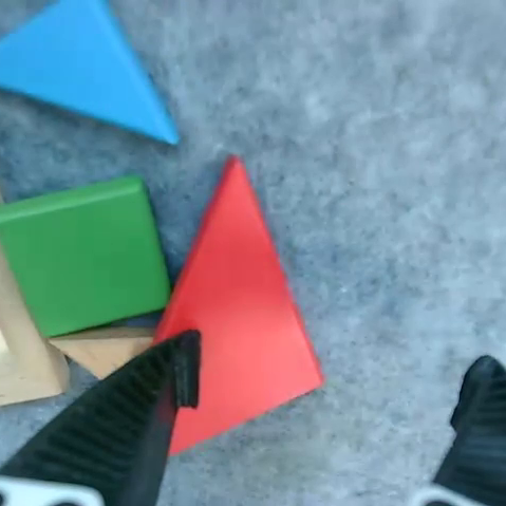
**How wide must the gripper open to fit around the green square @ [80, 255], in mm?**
36 millimetres

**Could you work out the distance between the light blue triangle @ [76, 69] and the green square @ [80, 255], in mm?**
41 millimetres

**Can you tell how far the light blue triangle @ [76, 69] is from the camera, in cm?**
9.3 centimetres

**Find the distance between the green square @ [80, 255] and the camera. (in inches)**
4.4 inches

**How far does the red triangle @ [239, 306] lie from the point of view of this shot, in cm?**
12.0 centimetres

